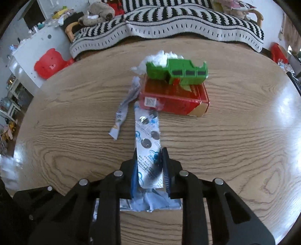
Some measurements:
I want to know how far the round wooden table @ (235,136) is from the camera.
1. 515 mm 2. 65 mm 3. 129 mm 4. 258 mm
3.
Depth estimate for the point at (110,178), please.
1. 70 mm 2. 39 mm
1.
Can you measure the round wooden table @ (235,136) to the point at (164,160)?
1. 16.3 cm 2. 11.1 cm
2.
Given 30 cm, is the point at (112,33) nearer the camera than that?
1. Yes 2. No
2.
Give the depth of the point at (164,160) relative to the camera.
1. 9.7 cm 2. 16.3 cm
1.
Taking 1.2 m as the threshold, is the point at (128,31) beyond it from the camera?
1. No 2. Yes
1.
